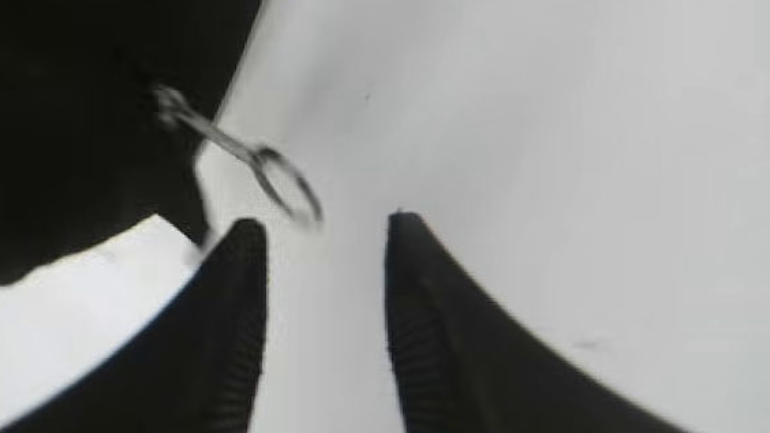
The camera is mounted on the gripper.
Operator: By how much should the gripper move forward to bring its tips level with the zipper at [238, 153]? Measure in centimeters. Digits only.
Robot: 17.5
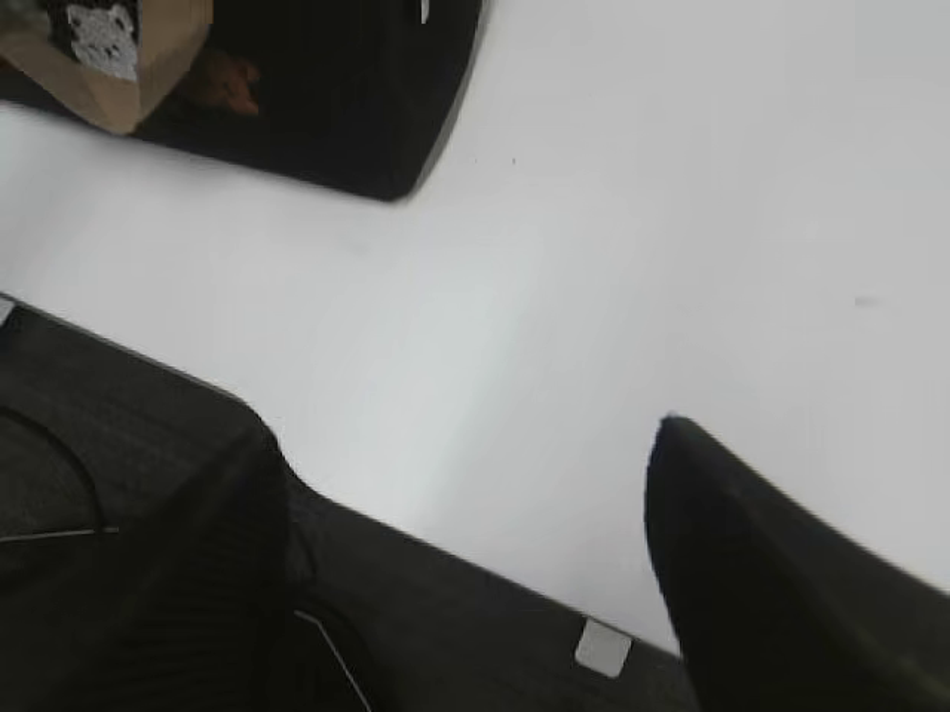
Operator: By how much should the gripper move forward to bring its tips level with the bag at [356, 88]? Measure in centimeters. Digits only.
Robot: 20.4
